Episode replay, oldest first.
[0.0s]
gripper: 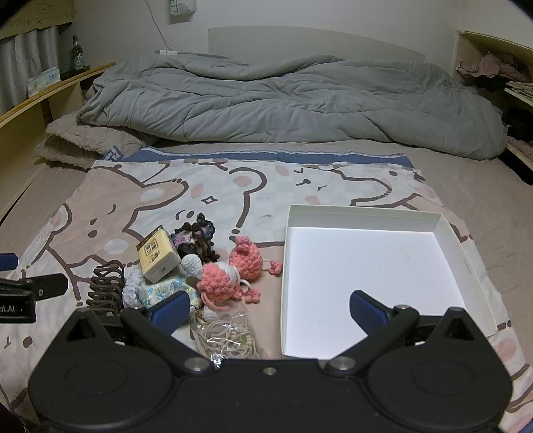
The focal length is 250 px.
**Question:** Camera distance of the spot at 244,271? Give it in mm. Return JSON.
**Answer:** {"value_mm": 352}

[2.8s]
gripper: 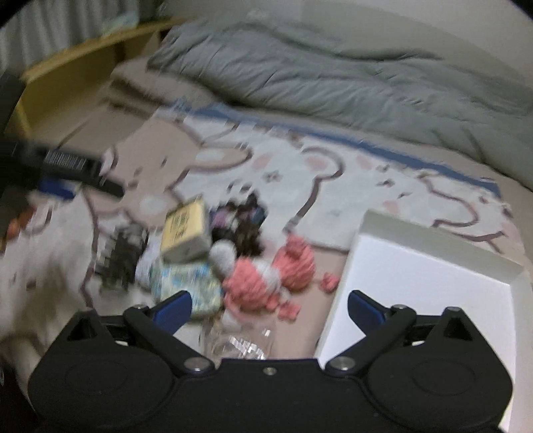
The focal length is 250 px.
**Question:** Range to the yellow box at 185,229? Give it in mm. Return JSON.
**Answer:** {"value_mm": 254}

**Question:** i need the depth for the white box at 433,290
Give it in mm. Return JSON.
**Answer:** {"value_mm": 286}

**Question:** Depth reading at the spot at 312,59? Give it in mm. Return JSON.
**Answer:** {"value_mm": 694}

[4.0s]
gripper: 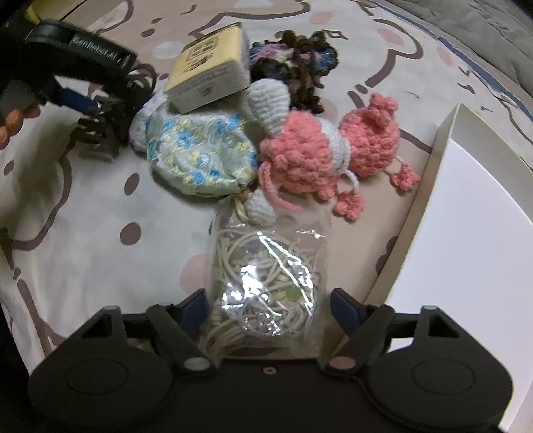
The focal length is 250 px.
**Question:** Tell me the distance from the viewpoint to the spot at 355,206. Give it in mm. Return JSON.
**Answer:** {"value_mm": 176}

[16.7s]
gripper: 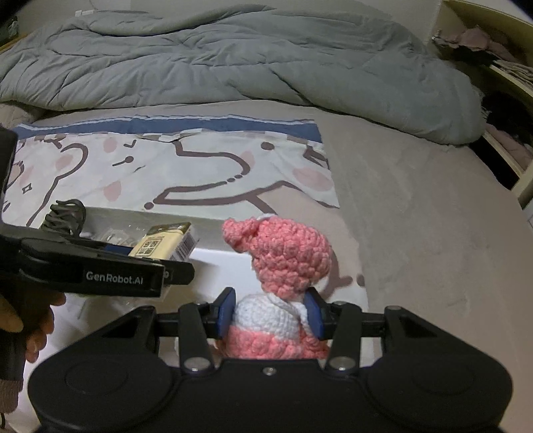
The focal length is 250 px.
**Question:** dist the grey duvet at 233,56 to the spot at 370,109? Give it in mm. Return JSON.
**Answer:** {"value_mm": 390}

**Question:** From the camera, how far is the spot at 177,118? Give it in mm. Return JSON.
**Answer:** {"value_mm": 468}

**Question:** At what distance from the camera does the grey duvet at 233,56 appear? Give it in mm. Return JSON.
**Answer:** {"value_mm": 514}

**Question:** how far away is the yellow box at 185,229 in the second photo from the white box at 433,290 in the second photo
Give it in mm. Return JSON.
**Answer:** {"value_mm": 329}

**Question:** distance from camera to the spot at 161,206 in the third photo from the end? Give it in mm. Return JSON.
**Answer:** {"value_mm": 397}

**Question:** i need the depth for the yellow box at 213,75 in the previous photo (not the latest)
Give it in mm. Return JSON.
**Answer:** {"value_mm": 124}

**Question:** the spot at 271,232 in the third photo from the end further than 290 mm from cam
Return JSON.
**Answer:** {"value": true}

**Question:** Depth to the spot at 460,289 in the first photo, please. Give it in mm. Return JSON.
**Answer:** {"value_mm": 335}

